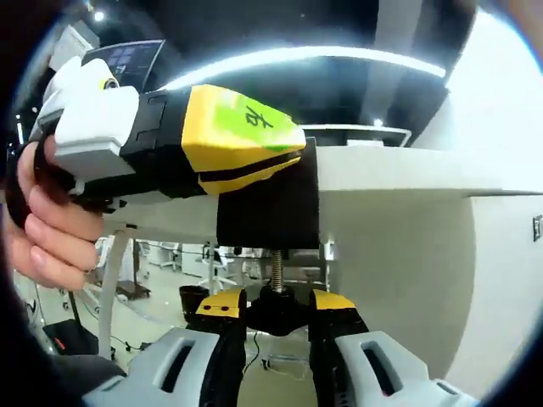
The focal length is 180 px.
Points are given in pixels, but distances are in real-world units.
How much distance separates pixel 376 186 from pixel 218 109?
7.4 cm

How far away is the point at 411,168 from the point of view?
7.4cm

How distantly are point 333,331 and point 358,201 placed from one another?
0.220 feet

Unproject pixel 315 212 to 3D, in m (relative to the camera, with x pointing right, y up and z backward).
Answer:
(0.015, -0.003, -0.077)

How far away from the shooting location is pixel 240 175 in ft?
0.23

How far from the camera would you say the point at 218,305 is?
0.08 metres

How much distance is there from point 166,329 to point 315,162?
1.52m

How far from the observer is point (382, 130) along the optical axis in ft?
9.27

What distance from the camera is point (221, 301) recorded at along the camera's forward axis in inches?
3.24

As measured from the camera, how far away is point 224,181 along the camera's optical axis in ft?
0.23

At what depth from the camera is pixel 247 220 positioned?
0.08 meters

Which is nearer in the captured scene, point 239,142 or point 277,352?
point 239,142

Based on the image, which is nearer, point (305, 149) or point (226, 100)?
point (226, 100)

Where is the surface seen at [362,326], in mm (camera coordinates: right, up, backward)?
(36, -53, -58)

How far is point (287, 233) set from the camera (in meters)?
0.08

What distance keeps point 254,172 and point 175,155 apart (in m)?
0.03

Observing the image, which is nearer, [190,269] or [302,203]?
[302,203]

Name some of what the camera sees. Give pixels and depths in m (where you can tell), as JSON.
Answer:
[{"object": "white desk", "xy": [398, 181], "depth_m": 0.075}, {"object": "floor", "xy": [177, 275]}, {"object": "black retaining clip knob", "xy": [276, 303], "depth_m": 0.089}, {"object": "black fixture", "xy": [267, 211], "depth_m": 0.080}, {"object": "threaded screw", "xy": [276, 265], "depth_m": 0.096}]
